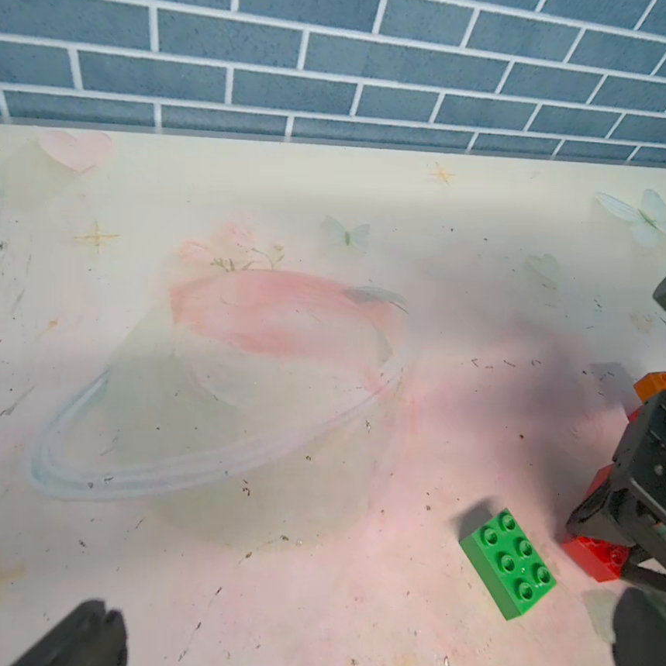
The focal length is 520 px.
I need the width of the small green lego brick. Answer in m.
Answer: 0.035 meters
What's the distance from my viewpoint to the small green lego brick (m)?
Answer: 0.301 meters
